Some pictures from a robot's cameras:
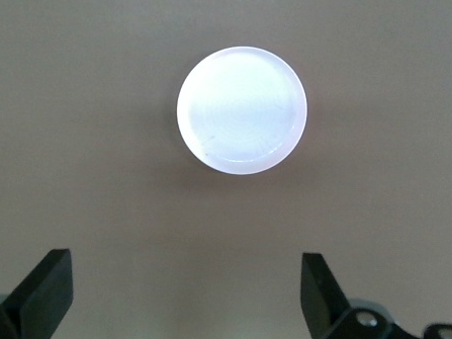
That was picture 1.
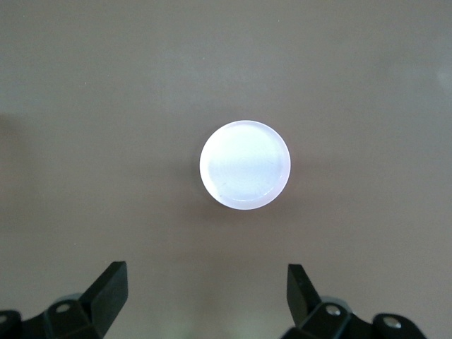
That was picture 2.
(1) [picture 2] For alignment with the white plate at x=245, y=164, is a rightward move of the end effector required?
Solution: yes
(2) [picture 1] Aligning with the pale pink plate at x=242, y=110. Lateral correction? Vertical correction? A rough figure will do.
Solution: The move is 53 mm to the right and 24 mm up.
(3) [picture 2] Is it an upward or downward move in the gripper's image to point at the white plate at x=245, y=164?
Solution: The gripper should go up.
